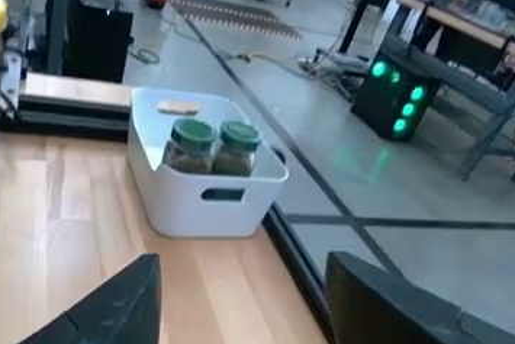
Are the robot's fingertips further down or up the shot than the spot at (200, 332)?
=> up
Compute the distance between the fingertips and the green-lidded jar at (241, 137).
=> 372 millimetres
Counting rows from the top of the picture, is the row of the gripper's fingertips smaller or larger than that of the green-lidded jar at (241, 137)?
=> larger
